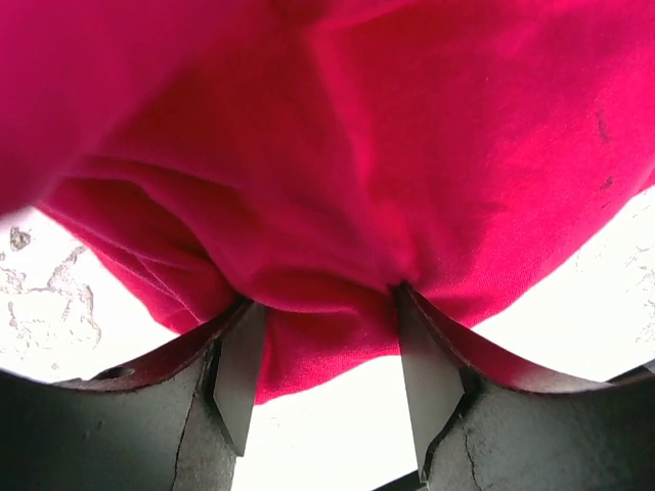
Point (530,352) or point (304,189), farther from camera?
(A) point (304,189)
(B) point (530,352)
Answer:
B
Can you estimate how far point (530,352) is from point (281,278)?
(A) 10 centimeters
(B) 20 centimeters
Answer:
B
Point (273,184) is how far from the camera?
(A) 12 centimeters
(B) 20 centimeters
Answer:
A
Report the depth value at point (281,278).
(A) 13 centimeters
(B) 25 centimeters
Answer:
A
